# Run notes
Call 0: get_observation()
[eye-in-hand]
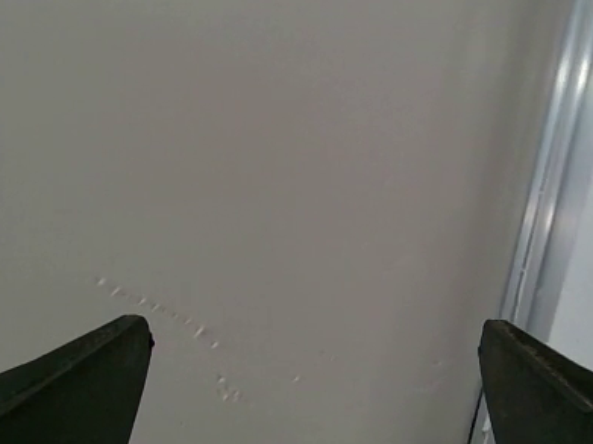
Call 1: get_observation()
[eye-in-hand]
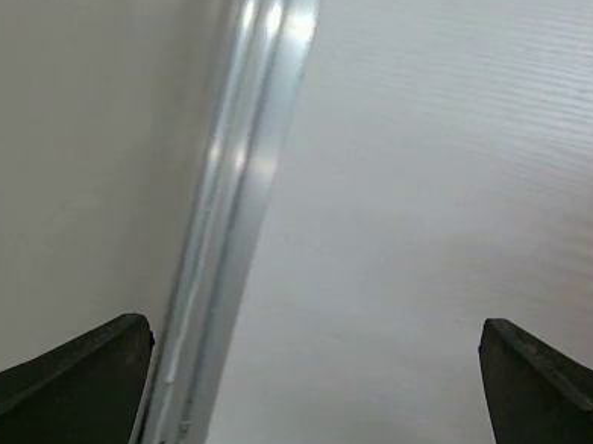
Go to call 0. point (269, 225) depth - 0.41 meters
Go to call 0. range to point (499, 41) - 0.49 meters
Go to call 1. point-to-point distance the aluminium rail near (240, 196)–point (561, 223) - 0.24 meters
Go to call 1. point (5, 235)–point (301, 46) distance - 0.24 meters
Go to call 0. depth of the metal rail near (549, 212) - 0.49 meters
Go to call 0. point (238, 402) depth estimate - 0.43 meters
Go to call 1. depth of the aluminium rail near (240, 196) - 0.48 meters
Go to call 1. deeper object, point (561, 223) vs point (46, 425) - Point (561, 223)
